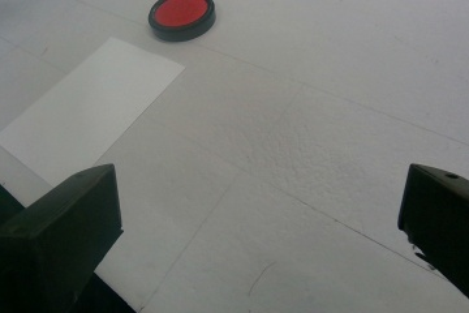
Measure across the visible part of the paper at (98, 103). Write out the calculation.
Real size ≈ 14.8 cm
Edge pixels: (26, 165), (156, 55)
Apparent size = √((156 - 26)² + (165 - 55)²) = 170 px
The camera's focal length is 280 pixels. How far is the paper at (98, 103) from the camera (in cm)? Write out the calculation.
Distance from the camera = focal length × real size / apparent size = 280 × 14.8 / 170 = 24.4 cm
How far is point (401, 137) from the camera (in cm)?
19.6
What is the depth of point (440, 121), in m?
0.198
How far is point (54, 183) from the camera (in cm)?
21.3
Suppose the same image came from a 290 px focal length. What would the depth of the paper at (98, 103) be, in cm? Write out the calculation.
Distance from the camera = focal length × real size / apparent size = 290 × 14.8 / 170 = 25.2 cm
